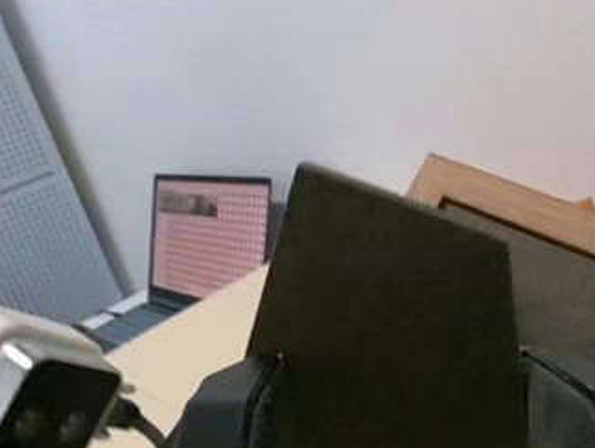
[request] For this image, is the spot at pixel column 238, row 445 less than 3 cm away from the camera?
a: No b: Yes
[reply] a: No
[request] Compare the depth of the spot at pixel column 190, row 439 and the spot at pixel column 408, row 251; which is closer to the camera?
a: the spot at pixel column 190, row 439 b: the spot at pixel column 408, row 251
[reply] a: the spot at pixel column 190, row 439
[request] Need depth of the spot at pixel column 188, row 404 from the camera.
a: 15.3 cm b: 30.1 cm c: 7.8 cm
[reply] c: 7.8 cm
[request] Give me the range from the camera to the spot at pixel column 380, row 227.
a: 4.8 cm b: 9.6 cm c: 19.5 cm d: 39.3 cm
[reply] b: 9.6 cm
